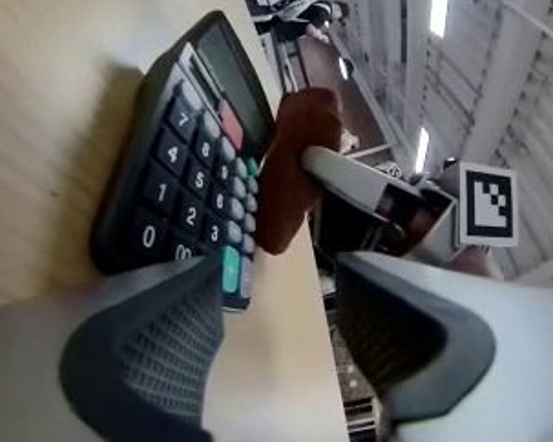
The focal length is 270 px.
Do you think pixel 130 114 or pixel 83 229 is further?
pixel 130 114

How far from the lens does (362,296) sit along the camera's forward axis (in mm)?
89

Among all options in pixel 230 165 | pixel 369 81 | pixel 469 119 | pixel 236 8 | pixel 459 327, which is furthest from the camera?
pixel 369 81

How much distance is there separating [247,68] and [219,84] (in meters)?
0.037

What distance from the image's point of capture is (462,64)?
8.579ft

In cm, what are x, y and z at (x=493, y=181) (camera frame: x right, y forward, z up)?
(17.8, 19.3, 1.9)

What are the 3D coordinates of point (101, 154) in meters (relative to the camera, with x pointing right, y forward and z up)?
(-0.068, 0.093, 0.021)

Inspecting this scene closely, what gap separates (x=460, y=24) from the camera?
7.351 ft

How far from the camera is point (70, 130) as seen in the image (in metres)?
0.078

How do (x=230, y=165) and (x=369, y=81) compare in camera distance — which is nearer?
(x=230, y=165)

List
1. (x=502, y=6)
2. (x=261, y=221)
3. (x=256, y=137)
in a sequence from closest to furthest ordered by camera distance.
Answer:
1. (x=256, y=137)
2. (x=261, y=221)
3. (x=502, y=6)

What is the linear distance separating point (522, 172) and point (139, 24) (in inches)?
146.89

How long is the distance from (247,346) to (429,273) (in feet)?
0.471

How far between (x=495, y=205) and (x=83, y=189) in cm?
26.6

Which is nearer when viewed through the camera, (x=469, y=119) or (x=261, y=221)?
(x=261, y=221)

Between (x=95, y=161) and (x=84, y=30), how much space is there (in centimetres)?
5.7

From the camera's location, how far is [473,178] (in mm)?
192

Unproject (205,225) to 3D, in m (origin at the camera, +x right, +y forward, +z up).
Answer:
(-0.034, 0.134, -0.003)

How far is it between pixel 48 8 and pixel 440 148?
478.6cm

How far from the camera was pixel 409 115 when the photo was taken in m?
4.070

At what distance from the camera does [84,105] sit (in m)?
0.084

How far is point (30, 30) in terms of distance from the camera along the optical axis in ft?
0.183

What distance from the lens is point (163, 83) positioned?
0.100 metres
